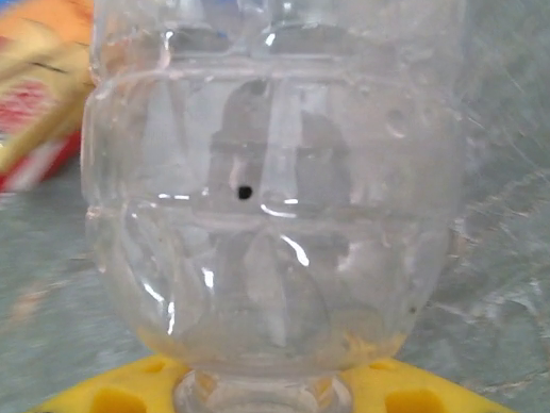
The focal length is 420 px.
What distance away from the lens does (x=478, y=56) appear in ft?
0.55

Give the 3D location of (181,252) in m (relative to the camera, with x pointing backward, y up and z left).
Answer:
(-0.064, -0.007, 0.015)

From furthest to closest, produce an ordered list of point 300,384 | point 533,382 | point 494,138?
point 494,138, point 533,382, point 300,384

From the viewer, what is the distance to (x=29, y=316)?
0.633ft

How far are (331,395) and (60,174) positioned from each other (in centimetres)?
18.9

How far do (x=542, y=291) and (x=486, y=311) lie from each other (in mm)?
19

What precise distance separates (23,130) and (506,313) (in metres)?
0.19

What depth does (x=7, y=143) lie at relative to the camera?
159mm

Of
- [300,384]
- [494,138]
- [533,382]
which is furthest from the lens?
[494,138]

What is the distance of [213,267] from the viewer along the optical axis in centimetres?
6.3

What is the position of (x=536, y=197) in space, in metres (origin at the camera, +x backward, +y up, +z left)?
(-0.150, 0.003, -0.094)

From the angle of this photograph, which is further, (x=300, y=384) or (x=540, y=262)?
(x=540, y=262)

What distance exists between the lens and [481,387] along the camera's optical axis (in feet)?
0.46

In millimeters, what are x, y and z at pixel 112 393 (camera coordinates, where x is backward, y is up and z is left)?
(-68, -31, 27)

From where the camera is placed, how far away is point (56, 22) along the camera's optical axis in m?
0.16

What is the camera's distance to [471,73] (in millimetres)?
167

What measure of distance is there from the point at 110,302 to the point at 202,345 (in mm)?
137

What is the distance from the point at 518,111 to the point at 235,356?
0.15 m

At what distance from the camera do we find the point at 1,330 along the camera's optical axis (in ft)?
0.64

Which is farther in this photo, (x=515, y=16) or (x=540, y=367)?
(x=515, y=16)

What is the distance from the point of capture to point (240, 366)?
0.207 feet

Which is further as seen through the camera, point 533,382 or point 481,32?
point 481,32

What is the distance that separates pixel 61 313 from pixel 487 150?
195mm
